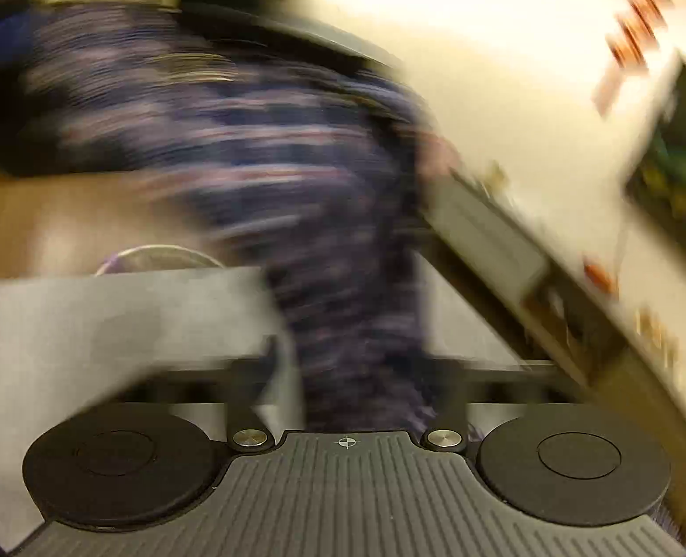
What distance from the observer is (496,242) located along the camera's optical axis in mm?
1341

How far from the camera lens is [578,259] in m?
1.257

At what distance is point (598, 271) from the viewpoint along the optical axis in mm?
1139

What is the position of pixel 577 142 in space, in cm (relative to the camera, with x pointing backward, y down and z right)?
(-122.8, -66.4, 113.5)

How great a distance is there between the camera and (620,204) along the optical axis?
1.108 m

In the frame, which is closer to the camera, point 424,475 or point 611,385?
point 424,475

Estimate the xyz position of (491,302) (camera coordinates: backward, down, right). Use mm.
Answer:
(-1468, 111, 704)

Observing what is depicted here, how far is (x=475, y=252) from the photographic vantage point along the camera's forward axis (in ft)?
4.677

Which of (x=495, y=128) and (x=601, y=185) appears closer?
(x=601, y=185)

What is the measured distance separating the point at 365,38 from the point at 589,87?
1788 mm

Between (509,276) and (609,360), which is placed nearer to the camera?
(609,360)

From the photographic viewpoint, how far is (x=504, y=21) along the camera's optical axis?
1.356 meters

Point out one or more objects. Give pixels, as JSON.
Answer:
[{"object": "grey table", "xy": [123, 311]}]

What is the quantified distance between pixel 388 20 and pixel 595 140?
5.833 feet

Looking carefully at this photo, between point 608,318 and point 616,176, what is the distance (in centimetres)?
66.1

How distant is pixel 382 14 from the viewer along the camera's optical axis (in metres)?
2.010

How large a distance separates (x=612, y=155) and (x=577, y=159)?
0.625ft

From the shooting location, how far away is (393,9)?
1.917 metres
